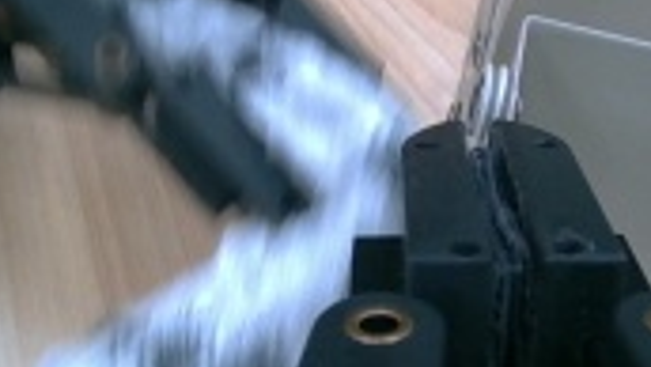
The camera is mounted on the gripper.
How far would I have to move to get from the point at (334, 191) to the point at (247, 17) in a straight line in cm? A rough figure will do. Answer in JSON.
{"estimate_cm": 3}

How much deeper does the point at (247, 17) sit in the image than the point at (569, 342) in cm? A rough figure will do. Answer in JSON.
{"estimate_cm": 6}

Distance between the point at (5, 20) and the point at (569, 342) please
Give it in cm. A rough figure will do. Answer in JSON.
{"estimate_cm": 10}

